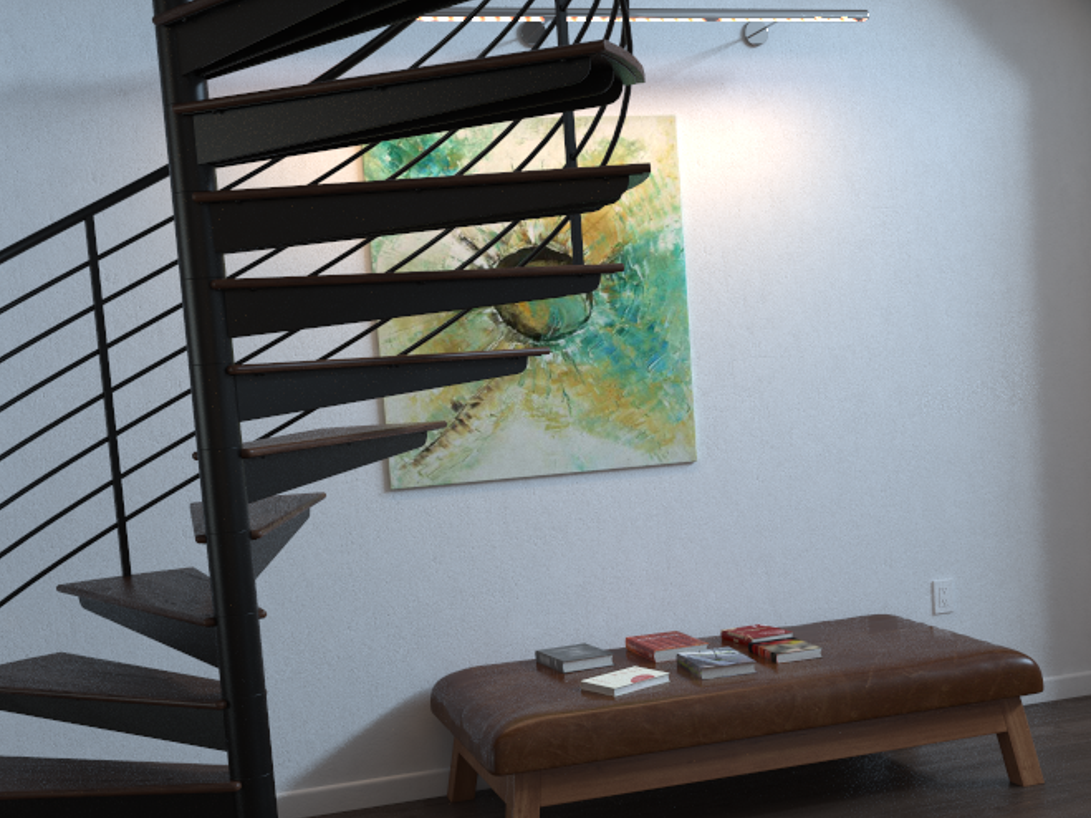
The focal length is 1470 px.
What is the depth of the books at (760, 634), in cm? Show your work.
Edges: (722, 640), (788, 629)
Physical span ~ 23.0 cm
Span in pixels = sqrt((788 - 722)**2 + (640 - 629)**2) = 67 px
Depth = focal length * physical span / span in pixels = 1470 * 23.0 / 67 = 504.6 cm
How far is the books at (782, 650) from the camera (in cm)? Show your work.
Edges: (755, 654), (818, 645)
Physical span ~ 20.7 cm
Span in pixels = sqrt((818 - 755)**2 + (654 - 645)**2) = 64 px
Depth = focal length * physical span / span in pixels = 1470 * 20.7 / 64 = 475.5 cm
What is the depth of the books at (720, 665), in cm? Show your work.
Edges: (676, 664), (754, 662)
Physical span ~ 24.5 cm
Span in pixels = sqrt((754 - 676)**2 + (664 - 662)**2) = 78 px
Depth = focal length * physical span / span in pixels = 1470 * 24.5 / 78 = 461.7 cm
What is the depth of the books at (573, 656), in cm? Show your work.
Edges: (536, 663), (612, 654)
Physical span ~ 25.3 cm
Span in pixels = sqrt((612 - 536)**2 + (663 - 654)**2) = 77 px
Depth = focal length * physical span / span in pixels = 1470 * 25.3 / 77 = 483.0 cm
